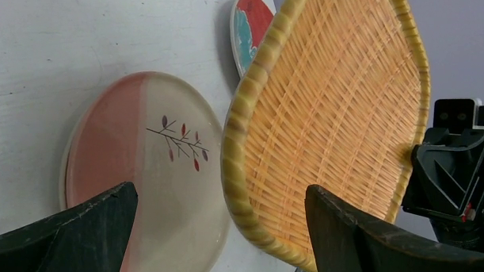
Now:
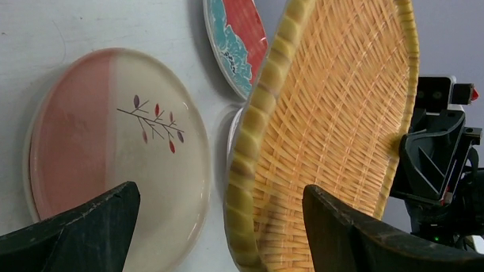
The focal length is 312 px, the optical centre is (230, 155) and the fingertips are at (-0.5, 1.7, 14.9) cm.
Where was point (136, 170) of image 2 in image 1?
[162, 187]
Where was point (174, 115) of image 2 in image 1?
[199, 134]
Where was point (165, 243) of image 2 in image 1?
[187, 258]
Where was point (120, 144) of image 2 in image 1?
[147, 162]
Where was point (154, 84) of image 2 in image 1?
[181, 105]
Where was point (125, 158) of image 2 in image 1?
[152, 175]
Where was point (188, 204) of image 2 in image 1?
[209, 219]
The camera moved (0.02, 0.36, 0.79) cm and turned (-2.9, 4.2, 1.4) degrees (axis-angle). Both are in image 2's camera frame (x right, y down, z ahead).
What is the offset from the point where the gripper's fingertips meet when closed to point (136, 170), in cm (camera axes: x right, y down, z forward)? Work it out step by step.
Match in image 1: (162, 187)
Lens distortion: small
Without the rotation = (162, 187) rotated by (2.9, -4.2, -1.4) degrees = (139, 174)
Disparity in y = 174 - 170 = 4 px, too small to triangulate
Estimated depth ~ 28.1 cm
Right of the camera = (x - centre x) * depth / focal length = (136 - 230) * 28.1 / 312 = -8.5 cm
Down from the camera = (y - centre y) * depth / focal length = (170 - 155) * 28.1 / 312 = 1.4 cm
From the fingertips = (right, down, depth) - fingertips = (-8.5, 1.4, 28.1) - (-0.5, 1.7, 14.9) = (-8.0, -0.3, 13.2) cm
Between the fingers? no
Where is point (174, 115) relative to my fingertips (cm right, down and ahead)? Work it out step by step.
Match in image 1: (199, 134)
Lens distortion: small
Without the rotation = (199, 134) rotated by (2.9, -4.2, -1.4) degrees = (175, 119)
Disparity in y = 119 - 115 = 4 px, too small to triangulate
Estimated depth ~ 33.5 cm
Right of the camera = (x - centre x) * depth / focal length = (174 - 230) * 33.5 / 312 = -6.0 cm
Down from the camera = (y - centre y) * depth / focal length = (115 - 155) * 33.5 / 312 = -4.3 cm
From the fingertips = (right, down, depth) - fingertips = (-6.0, -4.3, 33.5) - (-0.5, 1.7, 14.9) = (-5.5, -6.0, 18.6) cm
Between the fingers? no
